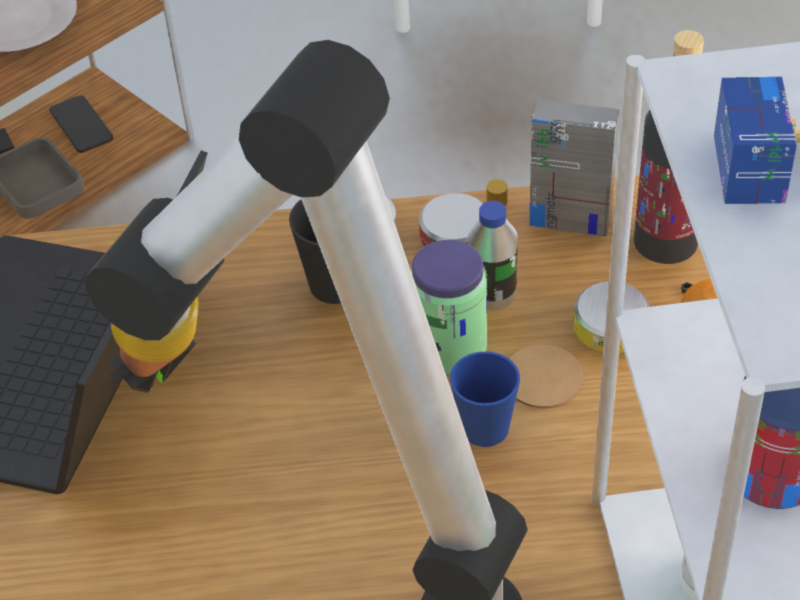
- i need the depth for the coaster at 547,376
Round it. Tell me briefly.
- It's roughly 6 feet from the lens.
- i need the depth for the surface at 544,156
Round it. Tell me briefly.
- It's roughly 6 feet from the lens.
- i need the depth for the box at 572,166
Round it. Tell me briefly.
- It's roughly 6 feet from the lens.
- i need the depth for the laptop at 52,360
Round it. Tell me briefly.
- It's roughly 6 feet from the lens.
